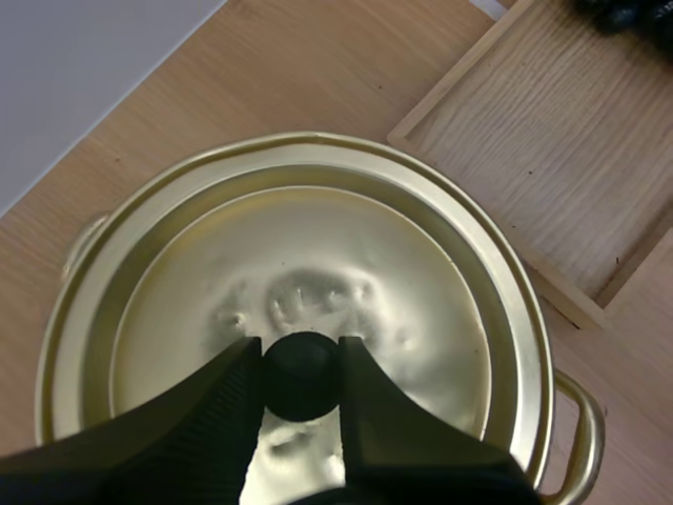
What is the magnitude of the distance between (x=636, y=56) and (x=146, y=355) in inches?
12.66

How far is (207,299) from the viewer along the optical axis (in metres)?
0.143

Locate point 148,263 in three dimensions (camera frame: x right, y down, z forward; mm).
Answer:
(-67, 6, 141)

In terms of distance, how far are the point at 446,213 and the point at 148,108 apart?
0.215 meters

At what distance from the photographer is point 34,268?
0.249 metres

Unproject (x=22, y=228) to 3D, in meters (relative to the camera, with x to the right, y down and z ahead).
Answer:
(-0.198, -0.011, 0.253)

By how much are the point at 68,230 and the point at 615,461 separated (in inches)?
13.83

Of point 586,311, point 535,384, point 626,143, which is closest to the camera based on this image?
point 535,384

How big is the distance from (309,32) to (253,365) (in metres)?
0.236

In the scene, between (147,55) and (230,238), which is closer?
(230,238)

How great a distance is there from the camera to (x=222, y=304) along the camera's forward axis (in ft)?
0.470

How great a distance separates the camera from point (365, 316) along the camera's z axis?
0.481 ft

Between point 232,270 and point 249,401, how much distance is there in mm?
50

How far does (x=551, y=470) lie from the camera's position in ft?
0.753

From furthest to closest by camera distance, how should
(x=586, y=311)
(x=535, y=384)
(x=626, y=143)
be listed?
1. (x=626, y=143)
2. (x=586, y=311)
3. (x=535, y=384)

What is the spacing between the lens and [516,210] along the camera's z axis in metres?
0.244

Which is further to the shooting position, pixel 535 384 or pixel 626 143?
pixel 626 143

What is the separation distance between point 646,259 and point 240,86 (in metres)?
0.262

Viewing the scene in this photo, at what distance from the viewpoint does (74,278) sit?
0.132 metres

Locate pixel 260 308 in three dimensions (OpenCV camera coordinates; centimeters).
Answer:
(-2.8, 2.2, 14.4)

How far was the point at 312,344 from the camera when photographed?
0.394ft

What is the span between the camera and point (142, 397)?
0.138 m
